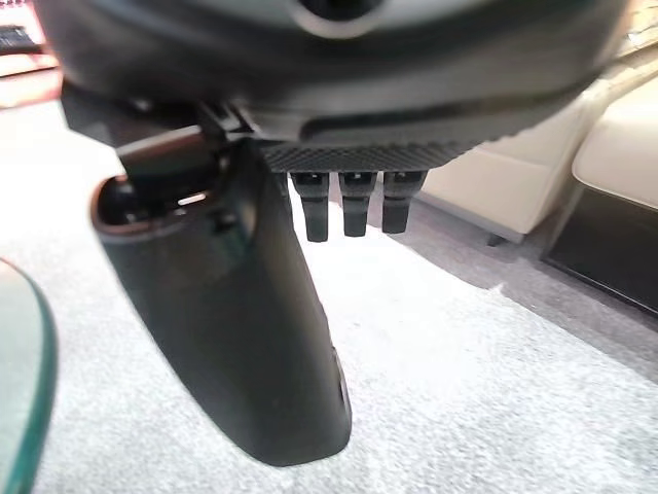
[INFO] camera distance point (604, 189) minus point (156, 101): 18.0 in
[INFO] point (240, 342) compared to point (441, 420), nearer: point (240, 342)
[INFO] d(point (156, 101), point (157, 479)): 20.3 in
